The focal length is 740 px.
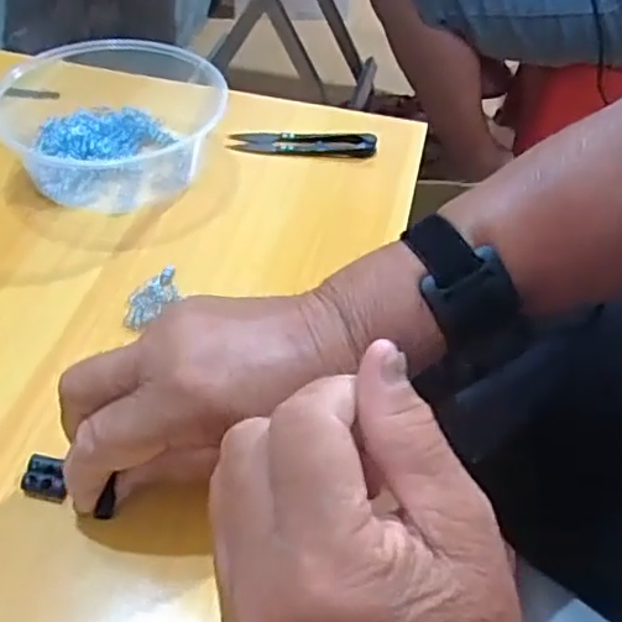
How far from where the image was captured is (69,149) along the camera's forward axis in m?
0.473

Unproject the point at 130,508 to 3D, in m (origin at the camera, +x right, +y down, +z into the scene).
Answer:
(-0.076, 0.081, 0.324)

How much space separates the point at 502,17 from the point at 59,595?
91.5cm

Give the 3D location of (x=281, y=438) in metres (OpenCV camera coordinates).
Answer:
(-0.008, 0.034, 0.214)

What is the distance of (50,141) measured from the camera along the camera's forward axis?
0.475 metres

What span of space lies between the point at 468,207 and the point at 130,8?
129.7 cm

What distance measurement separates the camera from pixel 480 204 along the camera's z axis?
0.328m

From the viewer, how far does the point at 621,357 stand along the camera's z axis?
0.374m

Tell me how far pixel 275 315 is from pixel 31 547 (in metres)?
0.135

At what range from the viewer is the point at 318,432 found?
0.700 ft

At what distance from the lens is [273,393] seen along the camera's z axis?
292 millimetres

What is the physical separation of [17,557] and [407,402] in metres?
0.181

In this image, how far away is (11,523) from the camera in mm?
319

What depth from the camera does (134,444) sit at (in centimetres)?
28.6

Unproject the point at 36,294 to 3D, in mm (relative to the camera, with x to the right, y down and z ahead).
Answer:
(-148, -11, 399)

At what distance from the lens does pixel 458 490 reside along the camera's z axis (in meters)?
0.225

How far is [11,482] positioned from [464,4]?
2.838 feet
